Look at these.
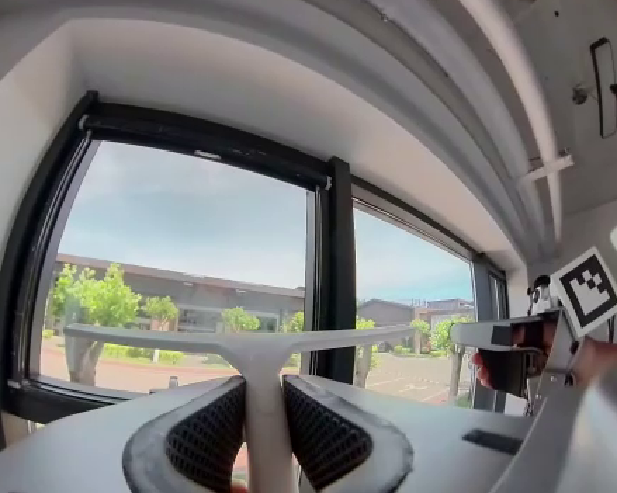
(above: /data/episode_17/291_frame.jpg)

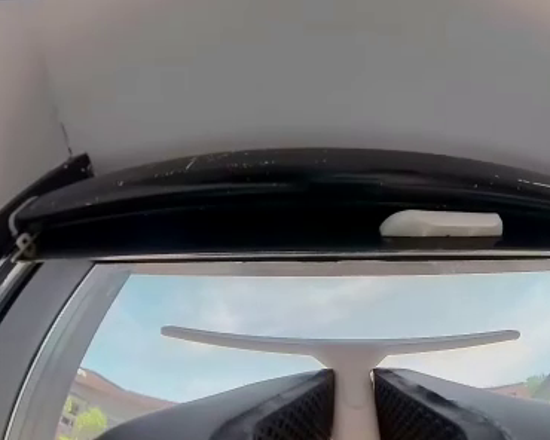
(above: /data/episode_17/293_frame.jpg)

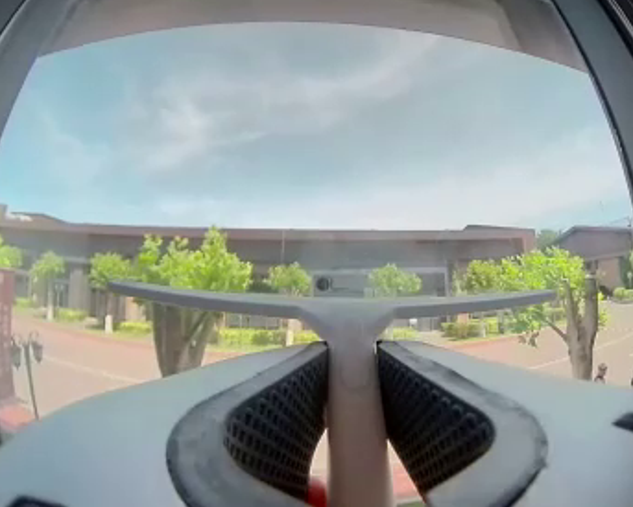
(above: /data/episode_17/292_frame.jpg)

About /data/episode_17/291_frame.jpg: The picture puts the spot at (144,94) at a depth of 0.472 m.
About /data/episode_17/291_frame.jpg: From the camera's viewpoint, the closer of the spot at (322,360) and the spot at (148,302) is the spot at (148,302).
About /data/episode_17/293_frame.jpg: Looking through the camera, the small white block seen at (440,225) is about 0.095 m away.
